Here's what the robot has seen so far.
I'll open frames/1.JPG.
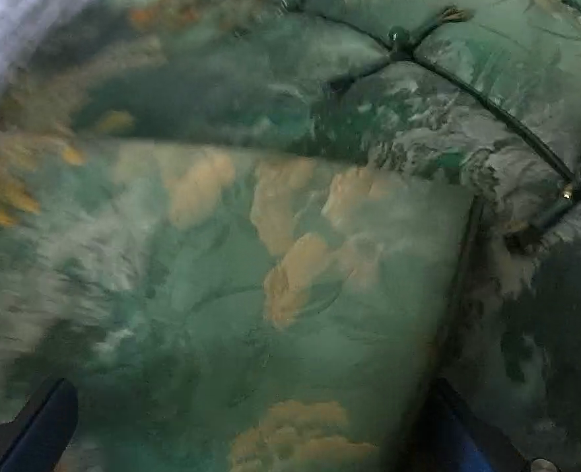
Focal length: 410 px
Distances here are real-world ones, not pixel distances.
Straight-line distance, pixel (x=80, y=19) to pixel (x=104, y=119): 18.8 cm.
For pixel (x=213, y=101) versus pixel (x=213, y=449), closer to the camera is pixel (x=213, y=449).
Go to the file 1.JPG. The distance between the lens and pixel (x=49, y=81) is 24.0 cm.
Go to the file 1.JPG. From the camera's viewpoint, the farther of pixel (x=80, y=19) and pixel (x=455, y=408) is pixel (x=80, y=19).
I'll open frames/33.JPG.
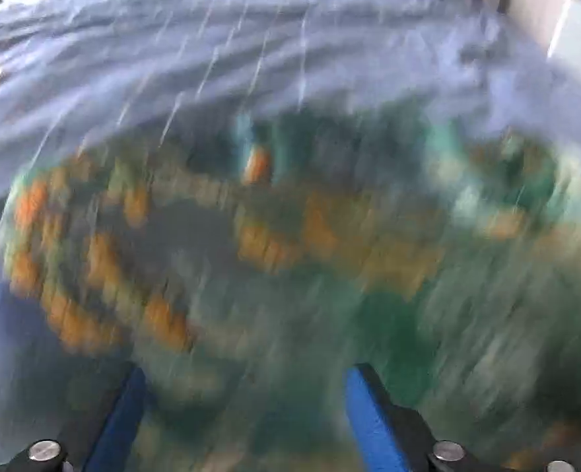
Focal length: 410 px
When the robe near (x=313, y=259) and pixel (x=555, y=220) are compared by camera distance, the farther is pixel (x=555, y=220).
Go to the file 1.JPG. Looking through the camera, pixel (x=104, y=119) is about 19.0 cm away.
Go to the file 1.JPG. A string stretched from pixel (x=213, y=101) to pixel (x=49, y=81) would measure 16.5 cm.
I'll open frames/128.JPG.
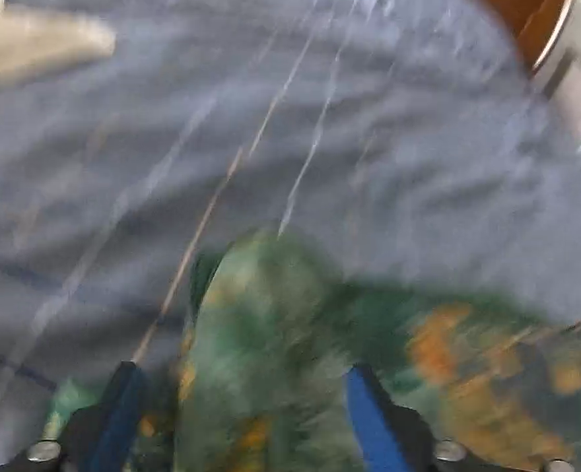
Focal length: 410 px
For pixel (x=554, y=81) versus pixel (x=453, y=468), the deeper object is pixel (x=554, y=81).
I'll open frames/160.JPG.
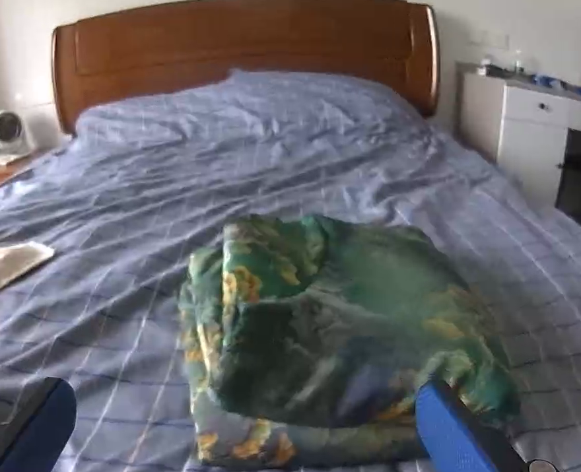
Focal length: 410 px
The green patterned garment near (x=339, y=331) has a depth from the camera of 25.6 cm.
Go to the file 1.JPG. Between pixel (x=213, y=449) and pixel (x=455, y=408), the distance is 6.3 cm.
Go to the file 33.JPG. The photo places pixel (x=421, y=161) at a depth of 25.3 cm.
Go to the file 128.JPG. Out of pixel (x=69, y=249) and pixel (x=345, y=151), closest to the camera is pixel (x=69, y=249).
